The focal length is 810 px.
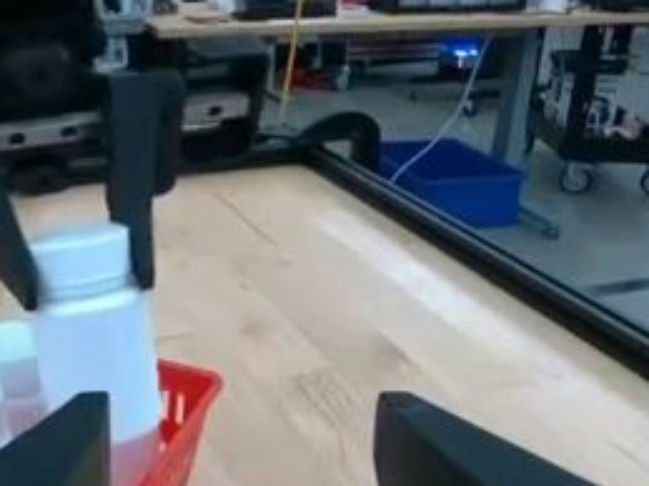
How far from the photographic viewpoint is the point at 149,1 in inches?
87.59

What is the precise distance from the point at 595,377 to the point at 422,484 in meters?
0.416

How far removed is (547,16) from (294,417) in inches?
100.75

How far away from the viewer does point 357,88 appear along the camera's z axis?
14.548 ft

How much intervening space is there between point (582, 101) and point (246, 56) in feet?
10.806

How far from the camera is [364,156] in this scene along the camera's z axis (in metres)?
0.859

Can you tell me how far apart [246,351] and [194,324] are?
0.151ft

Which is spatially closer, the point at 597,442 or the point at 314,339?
the point at 597,442

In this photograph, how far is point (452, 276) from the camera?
23.38 inches

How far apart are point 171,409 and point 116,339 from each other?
0.296ft

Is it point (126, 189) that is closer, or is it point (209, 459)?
point (126, 189)

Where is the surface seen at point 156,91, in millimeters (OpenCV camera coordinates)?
(-61, -55, 290)

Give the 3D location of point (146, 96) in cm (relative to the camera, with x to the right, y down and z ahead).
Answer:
(-6.4, -5.3, 28.8)

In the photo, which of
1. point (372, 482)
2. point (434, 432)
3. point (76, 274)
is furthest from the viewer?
point (372, 482)

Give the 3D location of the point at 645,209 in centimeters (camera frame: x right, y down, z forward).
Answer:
(118.3, -12.1, 336.8)

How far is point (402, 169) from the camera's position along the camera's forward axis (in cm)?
297.9

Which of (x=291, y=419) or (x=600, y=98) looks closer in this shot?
(x=291, y=419)

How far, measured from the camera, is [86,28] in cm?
28.9

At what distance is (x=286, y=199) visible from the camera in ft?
2.370

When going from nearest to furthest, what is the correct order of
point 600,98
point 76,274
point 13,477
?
point 13,477, point 76,274, point 600,98

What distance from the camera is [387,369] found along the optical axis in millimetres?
469

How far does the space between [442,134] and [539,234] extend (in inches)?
28.84

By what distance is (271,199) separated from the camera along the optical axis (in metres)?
0.720
